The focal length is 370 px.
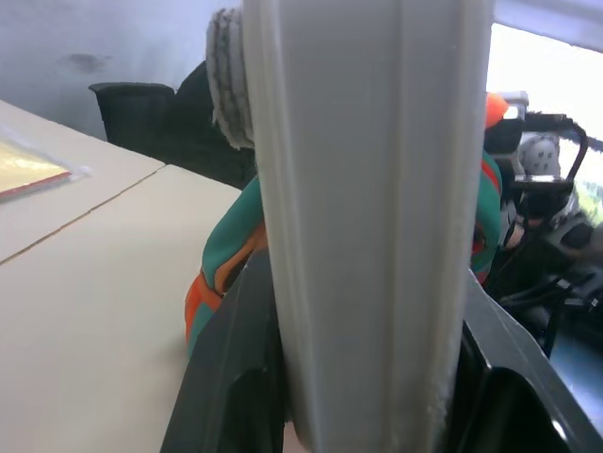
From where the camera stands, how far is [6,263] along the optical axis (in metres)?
0.32

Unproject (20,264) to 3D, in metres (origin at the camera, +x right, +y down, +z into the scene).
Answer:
(-0.252, 0.033, 0.329)

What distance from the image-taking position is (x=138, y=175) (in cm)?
54.0

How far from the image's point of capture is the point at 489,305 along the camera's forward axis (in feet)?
0.22

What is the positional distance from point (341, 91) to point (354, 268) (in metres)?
0.03

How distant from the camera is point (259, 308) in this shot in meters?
0.07

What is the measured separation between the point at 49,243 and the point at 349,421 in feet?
1.31

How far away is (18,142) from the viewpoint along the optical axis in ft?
1.54

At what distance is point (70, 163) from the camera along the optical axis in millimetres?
489

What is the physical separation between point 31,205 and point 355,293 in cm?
46.0

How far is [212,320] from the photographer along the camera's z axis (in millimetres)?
66

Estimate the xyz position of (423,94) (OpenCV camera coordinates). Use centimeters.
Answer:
(1.8, -1.9, 5.3)

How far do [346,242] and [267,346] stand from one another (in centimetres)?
2.1

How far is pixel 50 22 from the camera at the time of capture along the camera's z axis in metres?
0.80

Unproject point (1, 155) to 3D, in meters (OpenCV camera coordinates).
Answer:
(-0.355, -0.086, 0.433)

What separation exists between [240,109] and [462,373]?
0.187 ft

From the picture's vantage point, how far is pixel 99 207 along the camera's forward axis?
44.8cm

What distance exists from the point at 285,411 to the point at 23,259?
1.215 ft
